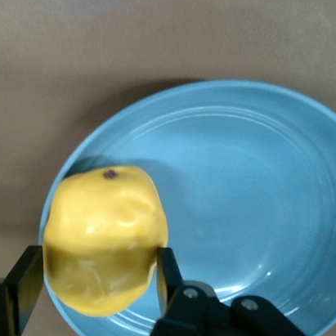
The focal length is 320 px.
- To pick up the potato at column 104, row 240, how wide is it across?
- approx. 5.9 cm
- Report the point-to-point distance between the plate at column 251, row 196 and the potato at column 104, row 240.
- approx. 10.1 cm
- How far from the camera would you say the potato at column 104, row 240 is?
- approx. 13.8 cm
